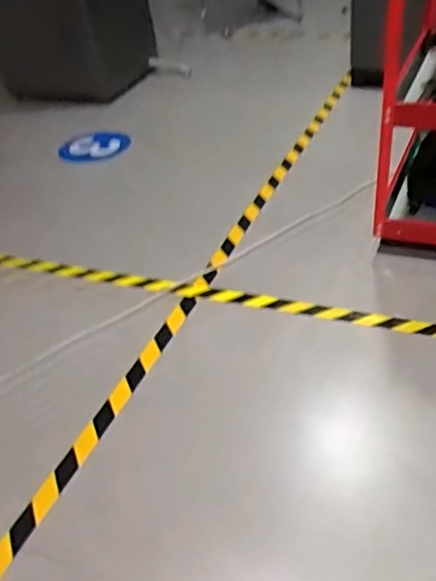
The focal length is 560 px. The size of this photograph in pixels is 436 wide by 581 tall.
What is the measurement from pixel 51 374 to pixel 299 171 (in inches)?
47.80

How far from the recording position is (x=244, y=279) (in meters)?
1.553

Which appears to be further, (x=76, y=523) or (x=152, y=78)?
(x=152, y=78)

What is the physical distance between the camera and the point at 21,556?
0.975m

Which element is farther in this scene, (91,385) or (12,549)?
(91,385)

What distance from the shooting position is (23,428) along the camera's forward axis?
1.348 metres

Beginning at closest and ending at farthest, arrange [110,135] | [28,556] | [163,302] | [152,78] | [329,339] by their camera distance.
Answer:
1. [28,556]
2. [329,339]
3. [163,302]
4. [110,135]
5. [152,78]

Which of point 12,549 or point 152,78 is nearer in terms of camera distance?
point 12,549

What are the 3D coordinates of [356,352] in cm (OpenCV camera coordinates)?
(32.5, 14.5, 127.4)

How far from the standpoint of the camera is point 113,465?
1.110m

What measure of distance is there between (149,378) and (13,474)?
407 mm

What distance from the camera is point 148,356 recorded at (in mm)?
1345

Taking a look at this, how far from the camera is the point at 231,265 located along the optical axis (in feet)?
5.242

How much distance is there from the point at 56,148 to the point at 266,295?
1149 millimetres

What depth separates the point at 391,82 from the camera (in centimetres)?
131.6

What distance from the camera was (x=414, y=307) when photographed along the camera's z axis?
4.728 ft

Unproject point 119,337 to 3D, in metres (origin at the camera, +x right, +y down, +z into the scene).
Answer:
(-0.245, 0.125, 1.452)

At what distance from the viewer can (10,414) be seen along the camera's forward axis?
1334 mm

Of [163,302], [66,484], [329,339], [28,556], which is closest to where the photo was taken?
[28,556]

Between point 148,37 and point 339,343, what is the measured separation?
1.913 m

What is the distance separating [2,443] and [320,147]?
60.68 inches

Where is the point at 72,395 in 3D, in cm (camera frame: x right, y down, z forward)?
(-35.7, 26.6, 140.3)

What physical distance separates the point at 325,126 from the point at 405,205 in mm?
738
